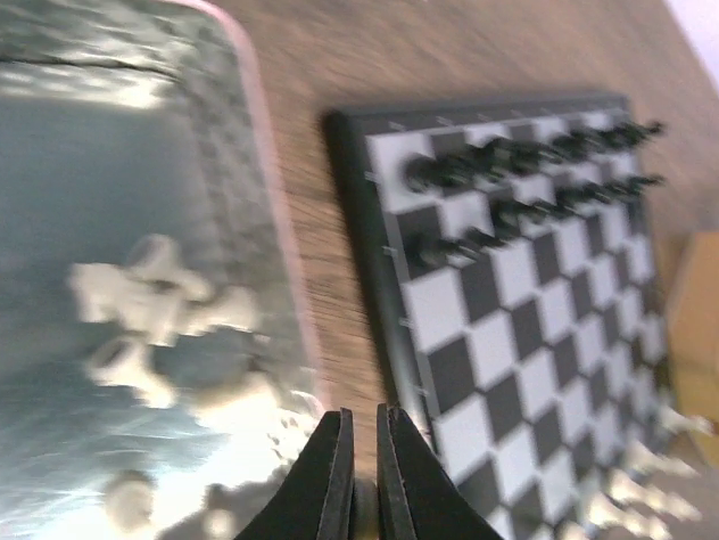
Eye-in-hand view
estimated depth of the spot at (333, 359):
7 inches
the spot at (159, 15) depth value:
5 inches
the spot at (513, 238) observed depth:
10 inches
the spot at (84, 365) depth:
5 inches
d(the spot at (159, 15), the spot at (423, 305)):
6 inches
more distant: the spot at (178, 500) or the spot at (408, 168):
the spot at (408, 168)
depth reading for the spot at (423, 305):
8 inches
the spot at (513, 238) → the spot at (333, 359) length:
5 inches
